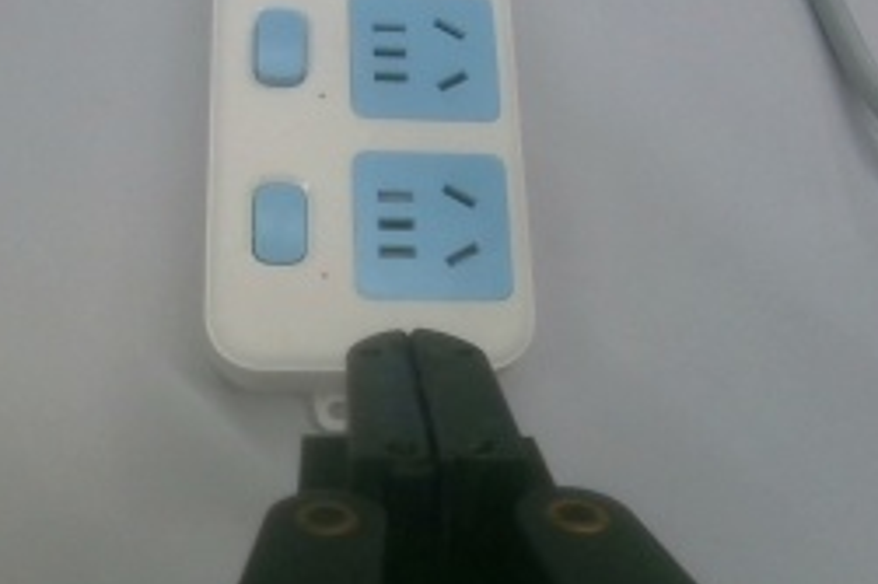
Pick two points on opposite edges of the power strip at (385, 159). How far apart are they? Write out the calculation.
Actual size ~ 6.9 cm
Edge pixels: (211, 159), (519, 159)
Size in pixels = 519 - 211 = 308 px
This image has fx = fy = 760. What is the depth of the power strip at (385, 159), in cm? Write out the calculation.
Depth = focal length * actual size / size in pixels = 760 * 6.9 / 308 = 17.0 cm
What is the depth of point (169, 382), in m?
0.182
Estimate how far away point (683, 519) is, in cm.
18.6
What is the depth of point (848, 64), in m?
0.219
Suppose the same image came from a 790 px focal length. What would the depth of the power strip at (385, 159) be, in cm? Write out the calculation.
Depth = focal length * actual size / size in pixels = 790 * 6.9 / 308 = 17.7 cm
